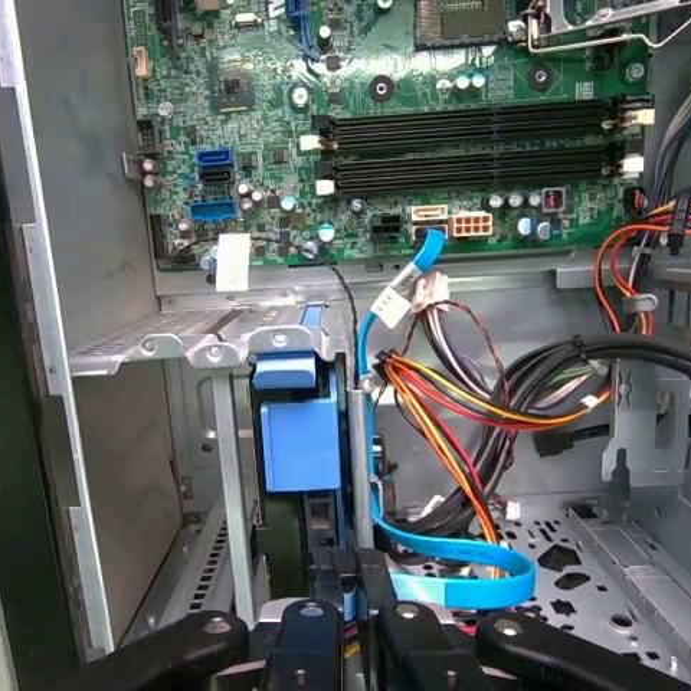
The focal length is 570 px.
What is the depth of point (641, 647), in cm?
21.8
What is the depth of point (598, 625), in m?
0.232
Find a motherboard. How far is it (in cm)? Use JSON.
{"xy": [330, 130], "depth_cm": 26.2}
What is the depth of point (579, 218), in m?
0.280
